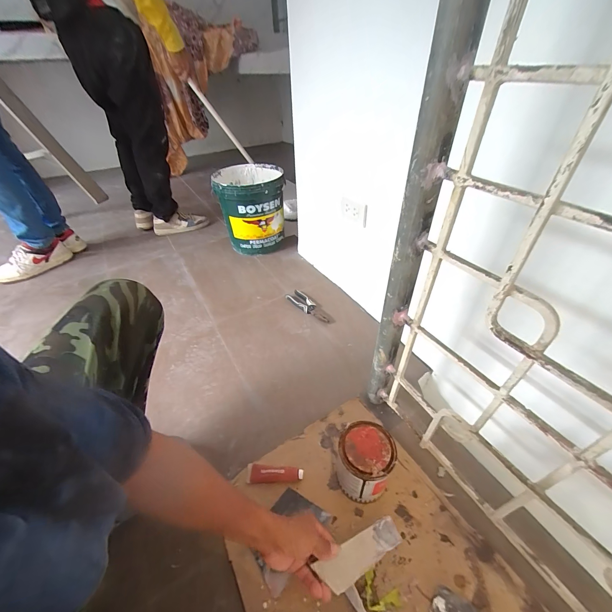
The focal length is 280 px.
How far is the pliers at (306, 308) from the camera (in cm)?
99.7
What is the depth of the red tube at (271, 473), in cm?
59.6
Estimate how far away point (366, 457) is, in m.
0.501
